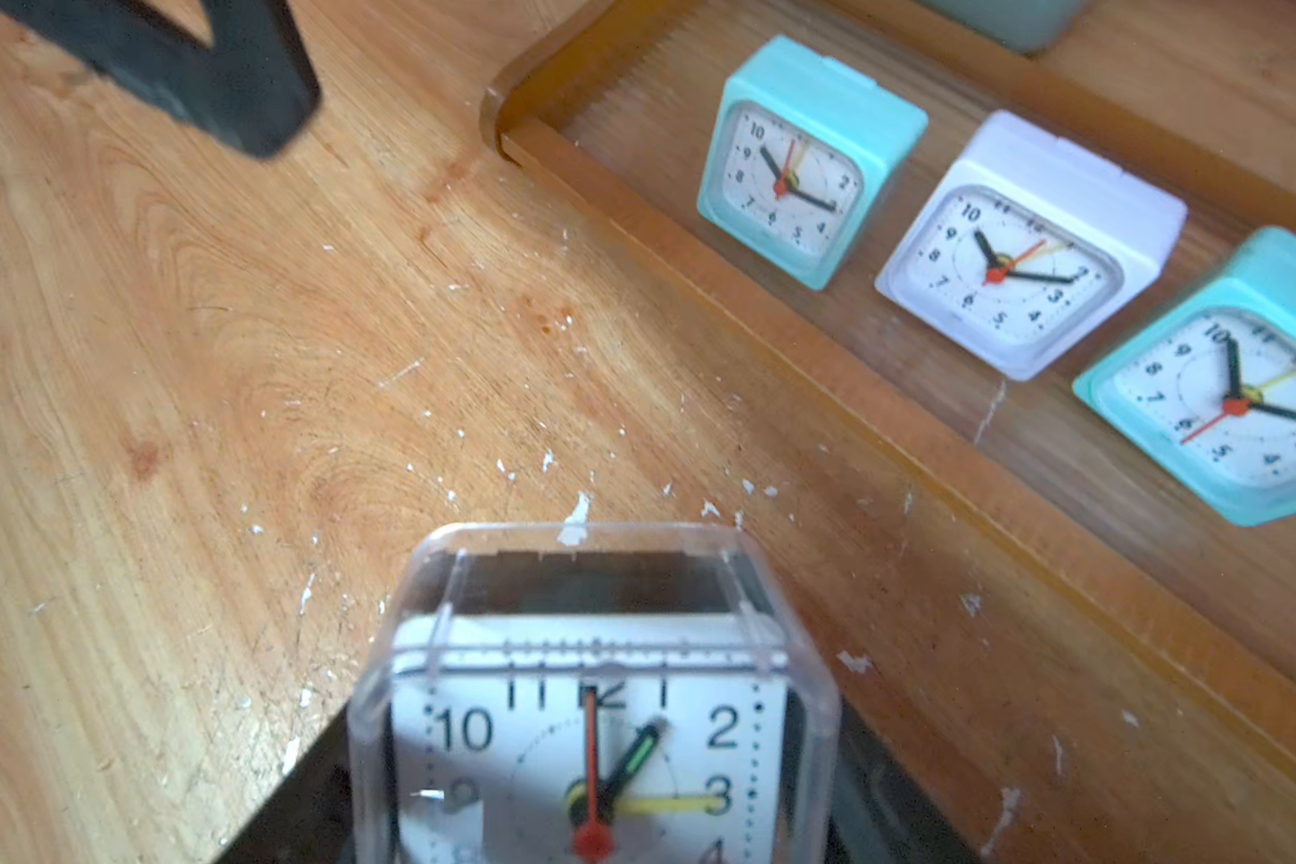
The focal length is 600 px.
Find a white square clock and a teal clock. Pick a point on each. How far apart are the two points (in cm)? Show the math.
White square clock: at (1041, 234), depth ≈ 17.8 cm
Teal clock: at (815, 138), depth ≈ 19.1 cm
Gap in the image plane ≈ 7.0 cm
Depth gap = 19.1 - 17.8 = 1.3 cm
Distance = √(gap in the image plane² + depth gap²) = √(7.0² + 1.3²) = 7.1 cm
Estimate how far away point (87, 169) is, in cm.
31.0
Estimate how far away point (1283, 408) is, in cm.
16.8
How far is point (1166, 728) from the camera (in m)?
0.187
